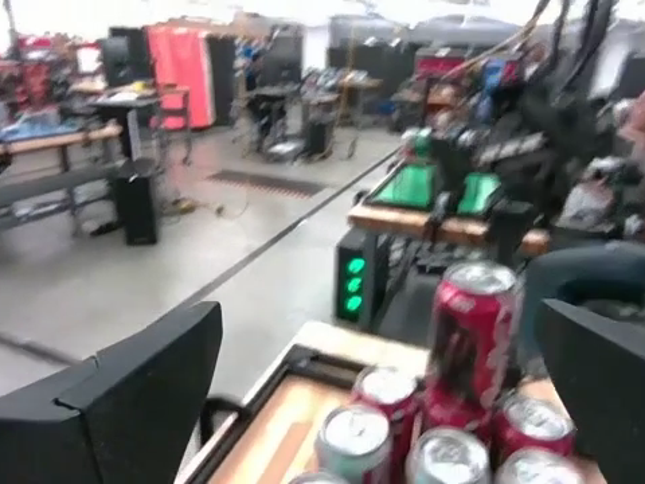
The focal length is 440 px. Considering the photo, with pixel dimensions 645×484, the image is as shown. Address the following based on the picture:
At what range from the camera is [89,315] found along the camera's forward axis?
8.585 ft

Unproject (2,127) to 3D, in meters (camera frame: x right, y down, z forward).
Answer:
(-2.267, -0.813, 3.168)

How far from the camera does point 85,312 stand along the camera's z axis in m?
2.631

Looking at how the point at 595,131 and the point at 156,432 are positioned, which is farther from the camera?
the point at 595,131

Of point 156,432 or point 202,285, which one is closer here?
point 156,432

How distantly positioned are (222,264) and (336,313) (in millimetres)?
1149

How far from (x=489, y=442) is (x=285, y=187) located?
16.408ft

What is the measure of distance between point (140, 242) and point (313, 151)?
309.5 centimetres

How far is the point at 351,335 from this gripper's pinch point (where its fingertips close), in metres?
0.873

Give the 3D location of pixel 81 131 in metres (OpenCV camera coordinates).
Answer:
(-1.880, -0.865, 3.473)

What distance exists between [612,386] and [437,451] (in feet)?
0.982

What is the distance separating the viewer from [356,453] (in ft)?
1.115

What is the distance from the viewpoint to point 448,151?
428 mm

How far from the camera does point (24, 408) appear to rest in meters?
0.059

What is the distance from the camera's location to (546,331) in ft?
0.328

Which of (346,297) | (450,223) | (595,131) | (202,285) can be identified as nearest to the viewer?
(595,131)

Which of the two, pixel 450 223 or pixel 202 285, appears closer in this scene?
pixel 450 223

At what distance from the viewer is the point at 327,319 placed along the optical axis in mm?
2630

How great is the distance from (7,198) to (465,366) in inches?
139.62

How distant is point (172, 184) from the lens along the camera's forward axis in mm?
4971

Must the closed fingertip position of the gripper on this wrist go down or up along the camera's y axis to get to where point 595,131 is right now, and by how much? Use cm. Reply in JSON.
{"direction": "up", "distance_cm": 11.7}

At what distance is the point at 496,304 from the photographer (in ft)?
1.114

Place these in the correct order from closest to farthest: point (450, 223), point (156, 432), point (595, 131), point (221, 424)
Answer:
point (156, 432)
point (595, 131)
point (221, 424)
point (450, 223)

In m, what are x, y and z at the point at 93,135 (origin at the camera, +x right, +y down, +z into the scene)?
(-1.824, -0.851, 3.544)

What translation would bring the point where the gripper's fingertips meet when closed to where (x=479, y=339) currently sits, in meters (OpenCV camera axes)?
(0.112, 0.059, 0.237)

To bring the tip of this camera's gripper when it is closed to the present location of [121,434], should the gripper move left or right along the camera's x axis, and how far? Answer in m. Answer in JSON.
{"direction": "left", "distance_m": 0.046}

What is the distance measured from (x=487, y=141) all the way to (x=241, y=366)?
1.989 metres
